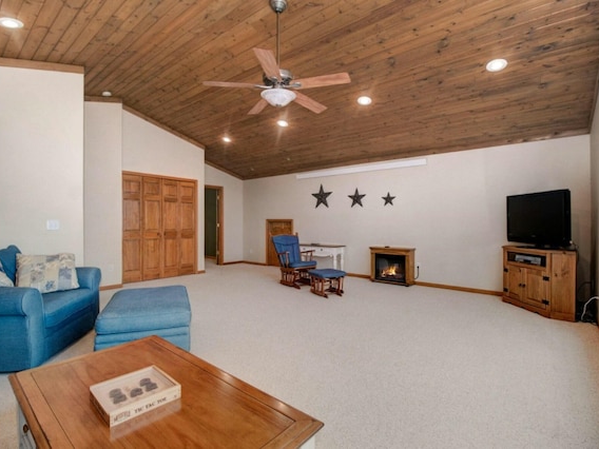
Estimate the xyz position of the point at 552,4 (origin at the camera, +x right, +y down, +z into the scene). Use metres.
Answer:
(2.05, -1.79, 2.60)

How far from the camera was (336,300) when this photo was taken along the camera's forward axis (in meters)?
4.64

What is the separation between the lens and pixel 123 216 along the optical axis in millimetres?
5692

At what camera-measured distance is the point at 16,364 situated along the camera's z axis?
228cm

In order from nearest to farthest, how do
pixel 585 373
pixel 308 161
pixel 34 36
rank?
pixel 585 373, pixel 34 36, pixel 308 161

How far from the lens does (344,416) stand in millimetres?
1878

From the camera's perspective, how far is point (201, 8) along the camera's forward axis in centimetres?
296

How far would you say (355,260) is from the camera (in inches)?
262

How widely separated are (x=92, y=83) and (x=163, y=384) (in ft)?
16.1

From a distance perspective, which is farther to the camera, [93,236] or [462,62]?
[93,236]

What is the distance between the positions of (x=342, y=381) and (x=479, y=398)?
0.89 m

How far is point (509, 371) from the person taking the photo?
2.46 meters

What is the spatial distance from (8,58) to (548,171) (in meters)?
7.05

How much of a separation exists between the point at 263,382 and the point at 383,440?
914 millimetres

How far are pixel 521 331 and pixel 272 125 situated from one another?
4500 millimetres

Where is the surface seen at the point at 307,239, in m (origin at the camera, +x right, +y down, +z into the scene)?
(0.18, 0.37, 7.57)

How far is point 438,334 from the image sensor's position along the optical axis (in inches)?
128

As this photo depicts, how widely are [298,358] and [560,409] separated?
1754mm

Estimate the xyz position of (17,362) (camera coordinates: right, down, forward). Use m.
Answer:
(-2.10, 1.02, 2.28)

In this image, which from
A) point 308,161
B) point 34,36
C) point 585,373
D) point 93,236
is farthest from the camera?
point 308,161

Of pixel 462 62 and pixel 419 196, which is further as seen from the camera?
pixel 419 196

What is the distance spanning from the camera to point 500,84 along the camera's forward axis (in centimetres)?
362

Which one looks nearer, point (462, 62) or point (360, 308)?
point (462, 62)
